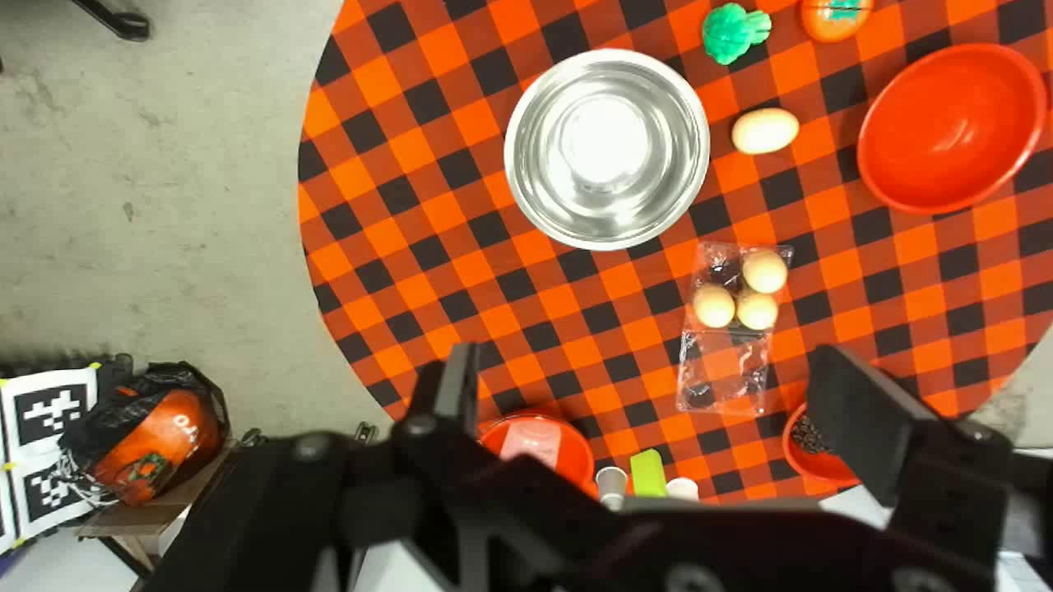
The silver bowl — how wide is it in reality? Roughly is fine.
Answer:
203 mm
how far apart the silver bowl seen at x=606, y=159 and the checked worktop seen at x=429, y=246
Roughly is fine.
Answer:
241 mm
